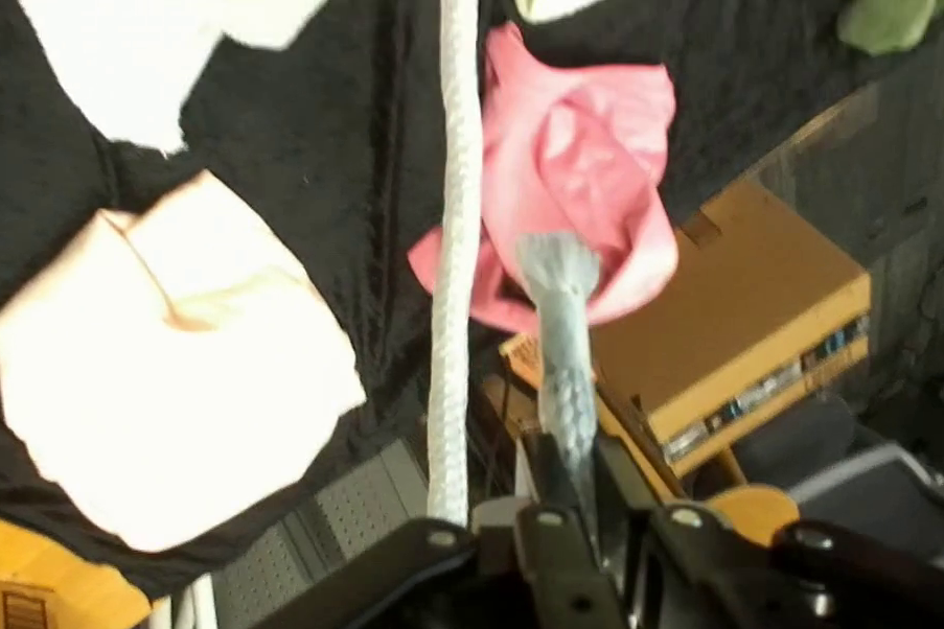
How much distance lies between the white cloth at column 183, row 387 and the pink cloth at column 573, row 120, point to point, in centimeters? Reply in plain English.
The distance from the white cloth at column 183, row 387 to the pink cloth at column 573, row 120 is 29.5 cm.
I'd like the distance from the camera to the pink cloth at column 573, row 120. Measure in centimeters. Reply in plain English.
Relative to the camera, the pink cloth at column 573, row 120 sits at a depth of 48.0 cm.
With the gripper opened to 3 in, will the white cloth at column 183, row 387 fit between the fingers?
no
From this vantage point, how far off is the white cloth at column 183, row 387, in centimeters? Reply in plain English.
The estimated depth of the white cloth at column 183, row 387 from the camera is 47.9 cm.
